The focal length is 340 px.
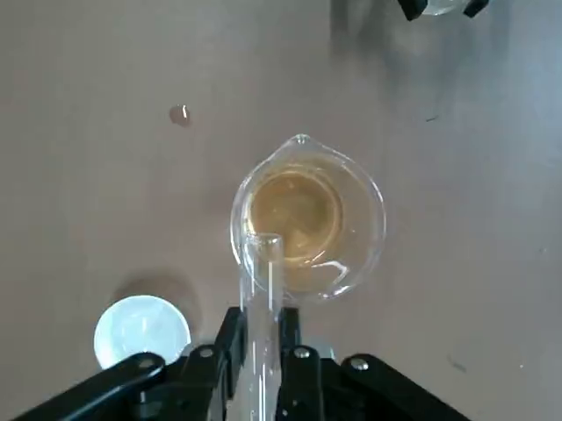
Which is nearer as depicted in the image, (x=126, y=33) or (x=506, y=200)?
(x=126, y=33)

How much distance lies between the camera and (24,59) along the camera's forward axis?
0.801 ft

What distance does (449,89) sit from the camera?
0.885ft

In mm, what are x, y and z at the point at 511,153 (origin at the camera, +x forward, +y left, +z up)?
(278, -188, 51)

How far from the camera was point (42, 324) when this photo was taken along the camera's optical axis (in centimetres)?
25.8

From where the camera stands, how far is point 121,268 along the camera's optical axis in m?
0.259

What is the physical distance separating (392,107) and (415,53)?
0.047m

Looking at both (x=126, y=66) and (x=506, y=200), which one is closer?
(x=126, y=66)

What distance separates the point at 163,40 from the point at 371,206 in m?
0.201

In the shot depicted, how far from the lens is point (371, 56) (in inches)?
10.36

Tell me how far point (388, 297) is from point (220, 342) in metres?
0.194

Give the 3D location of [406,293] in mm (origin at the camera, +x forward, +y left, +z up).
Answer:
(279, -101, -64)

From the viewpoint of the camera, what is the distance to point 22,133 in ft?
0.812

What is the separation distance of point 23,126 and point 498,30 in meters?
0.372

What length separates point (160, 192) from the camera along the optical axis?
25.8cm

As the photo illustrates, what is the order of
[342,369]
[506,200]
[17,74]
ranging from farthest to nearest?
[506,200] → [17,74] → [342,369]

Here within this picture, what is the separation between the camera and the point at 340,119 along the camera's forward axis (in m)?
0.264

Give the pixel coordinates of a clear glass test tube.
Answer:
[262, 285]
